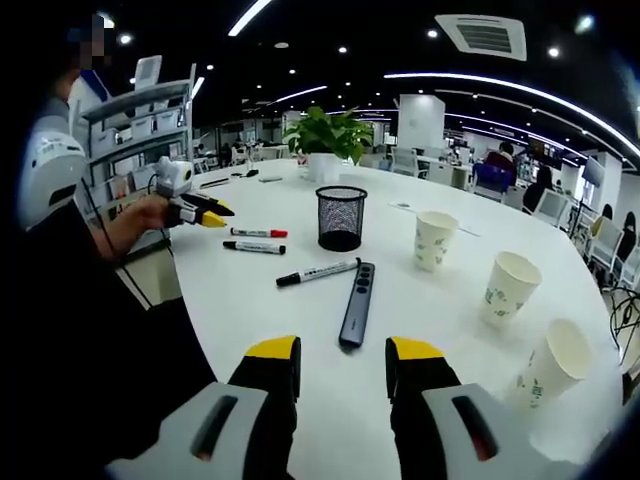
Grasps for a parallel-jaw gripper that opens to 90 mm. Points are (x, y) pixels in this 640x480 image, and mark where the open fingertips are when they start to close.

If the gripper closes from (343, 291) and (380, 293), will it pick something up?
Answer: Yes

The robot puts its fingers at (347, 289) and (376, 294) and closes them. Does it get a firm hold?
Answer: Yes

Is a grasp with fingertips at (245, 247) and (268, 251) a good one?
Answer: No

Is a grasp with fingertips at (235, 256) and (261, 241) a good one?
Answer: Yes

